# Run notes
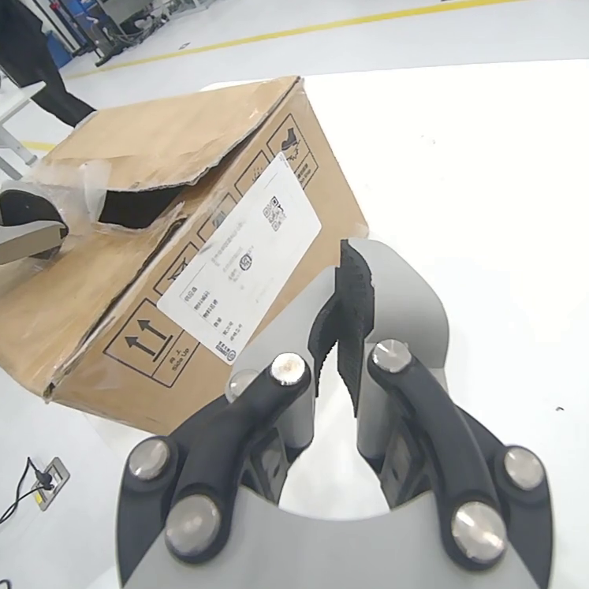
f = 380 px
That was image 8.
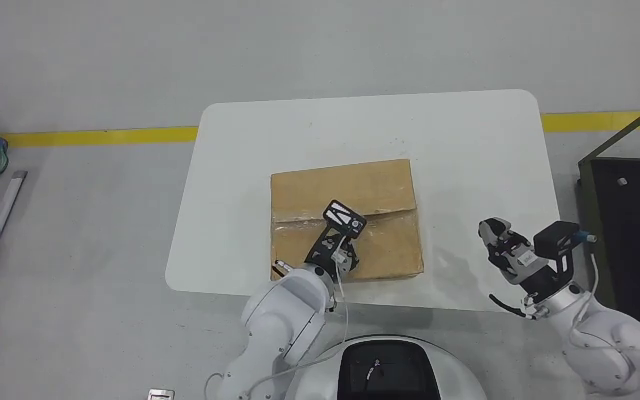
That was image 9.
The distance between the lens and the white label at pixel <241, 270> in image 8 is 24.5 centimeters.
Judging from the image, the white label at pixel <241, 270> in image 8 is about 12.4 centimeters long.
